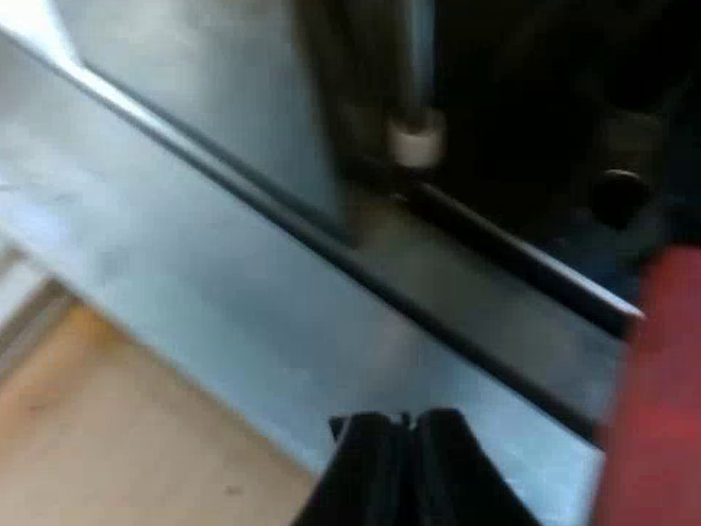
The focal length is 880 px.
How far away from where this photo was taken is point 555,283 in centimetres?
25.0

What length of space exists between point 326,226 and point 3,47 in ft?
0.421

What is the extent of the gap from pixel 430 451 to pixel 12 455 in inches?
9.29

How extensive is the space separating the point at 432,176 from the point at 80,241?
10.8 centimetres

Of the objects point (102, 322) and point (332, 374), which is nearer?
point (332, 374)

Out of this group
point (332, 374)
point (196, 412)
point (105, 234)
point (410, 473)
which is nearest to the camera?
point (410, 473)

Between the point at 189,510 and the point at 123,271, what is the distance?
81mm

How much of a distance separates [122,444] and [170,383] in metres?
0.025

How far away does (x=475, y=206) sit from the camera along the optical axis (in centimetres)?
25.9

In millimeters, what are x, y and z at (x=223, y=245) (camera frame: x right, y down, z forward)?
(-38, -5, 266)

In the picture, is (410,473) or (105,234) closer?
(410,473)

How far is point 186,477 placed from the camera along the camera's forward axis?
0.290 metres

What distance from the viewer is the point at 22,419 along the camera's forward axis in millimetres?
302

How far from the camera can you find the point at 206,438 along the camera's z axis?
0.967 feet

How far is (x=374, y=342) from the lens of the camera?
9.85 inches

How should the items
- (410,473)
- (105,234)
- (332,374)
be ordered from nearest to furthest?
(410,473), (332,374), (105,234)

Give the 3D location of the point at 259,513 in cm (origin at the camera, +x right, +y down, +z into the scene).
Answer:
(-2.9, 8.1, 28.4)

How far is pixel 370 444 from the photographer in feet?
0.334

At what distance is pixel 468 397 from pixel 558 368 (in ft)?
0.087

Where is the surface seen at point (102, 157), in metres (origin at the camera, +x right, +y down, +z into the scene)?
(-0.078, -0.033, 0.282)

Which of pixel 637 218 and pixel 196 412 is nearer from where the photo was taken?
pixel 637 218

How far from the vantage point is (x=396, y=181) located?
26.7 centimetres

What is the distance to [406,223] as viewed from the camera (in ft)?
0.865
